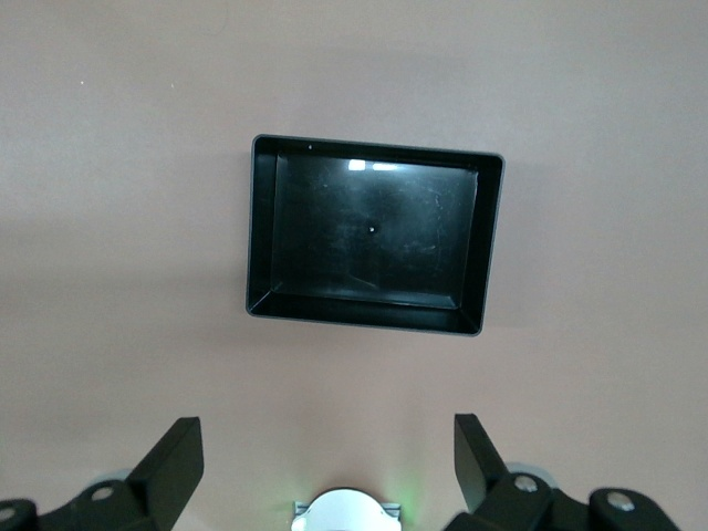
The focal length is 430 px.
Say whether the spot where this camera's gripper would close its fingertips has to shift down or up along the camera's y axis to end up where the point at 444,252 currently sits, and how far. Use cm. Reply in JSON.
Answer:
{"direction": "up", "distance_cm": 8.2}

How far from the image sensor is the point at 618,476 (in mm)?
706

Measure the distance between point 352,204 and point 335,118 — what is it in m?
0.126

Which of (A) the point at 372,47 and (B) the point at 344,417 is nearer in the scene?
(A) the point at 372,47

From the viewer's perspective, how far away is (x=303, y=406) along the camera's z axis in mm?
714

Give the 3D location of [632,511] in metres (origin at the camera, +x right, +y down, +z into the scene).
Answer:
(0.059, 0.052, 0.091)

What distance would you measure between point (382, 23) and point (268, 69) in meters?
0.174

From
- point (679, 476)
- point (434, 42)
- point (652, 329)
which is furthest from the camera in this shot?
point (679, 476)

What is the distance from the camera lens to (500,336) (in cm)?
67.3

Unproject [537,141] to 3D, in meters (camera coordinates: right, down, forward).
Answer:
(0.260, -0.182, 0.615)

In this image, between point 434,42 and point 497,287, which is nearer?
point 434,42

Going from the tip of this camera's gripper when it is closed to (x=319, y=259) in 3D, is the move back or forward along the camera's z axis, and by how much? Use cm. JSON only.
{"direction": "forward", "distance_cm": 50.2}

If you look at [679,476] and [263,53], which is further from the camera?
[679,476]

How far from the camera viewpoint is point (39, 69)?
63.0 cm

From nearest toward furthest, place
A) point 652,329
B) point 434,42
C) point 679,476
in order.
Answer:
point 434,42 < point 652,329 < point 679,476

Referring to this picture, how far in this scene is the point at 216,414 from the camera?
0.725m

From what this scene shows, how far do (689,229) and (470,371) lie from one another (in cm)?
38.6

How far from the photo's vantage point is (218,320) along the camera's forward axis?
69.3 centimetres

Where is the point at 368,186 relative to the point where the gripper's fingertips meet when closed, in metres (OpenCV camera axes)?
(0.029, -0.180, 0.477)

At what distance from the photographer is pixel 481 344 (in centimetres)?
67.7

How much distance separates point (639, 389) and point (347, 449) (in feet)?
1.584

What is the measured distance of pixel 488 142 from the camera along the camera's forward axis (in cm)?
61.9

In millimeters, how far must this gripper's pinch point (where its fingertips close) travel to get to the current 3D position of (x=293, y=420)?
598

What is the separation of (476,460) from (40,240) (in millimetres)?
784

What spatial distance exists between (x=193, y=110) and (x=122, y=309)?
0.339 m

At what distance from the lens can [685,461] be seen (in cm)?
69.5

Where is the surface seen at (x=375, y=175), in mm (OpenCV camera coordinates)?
(28, -137, 637)
